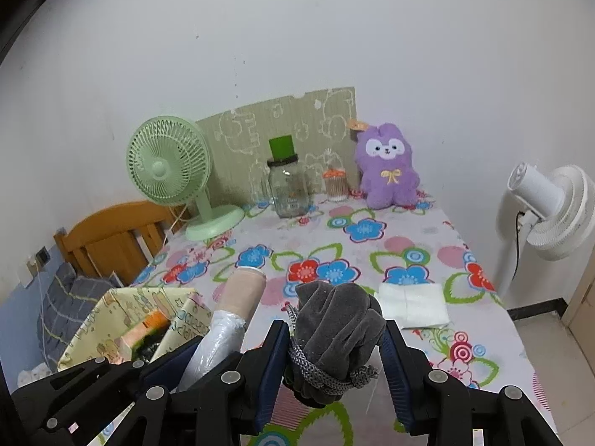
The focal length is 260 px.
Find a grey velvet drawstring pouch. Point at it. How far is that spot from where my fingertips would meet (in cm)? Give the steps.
Where the fingertips would meet: pixel (335, 333), depth: about 12.9 cm
Grey velvet drawstring pouch: pixel (335, 323), depth: about 10.8 cm
Ahead = object depth - fingertip depth = 10.8 - 12.9 = -2.1 cm
Right of the fingertips: about 0.0 cm
Down from the fingertips: about -1.1 cm
Distance = sqrt(ahead^2 + right^2 + down^2) = sqrt((-2.1)^2 + 0.0^2 + (-1.1)^2) = 2.4 cm
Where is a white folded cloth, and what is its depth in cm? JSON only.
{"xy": [413, 304], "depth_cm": 29.1}
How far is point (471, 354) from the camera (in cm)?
24.9
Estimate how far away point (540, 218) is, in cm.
53.4
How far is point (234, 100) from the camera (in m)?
0.554
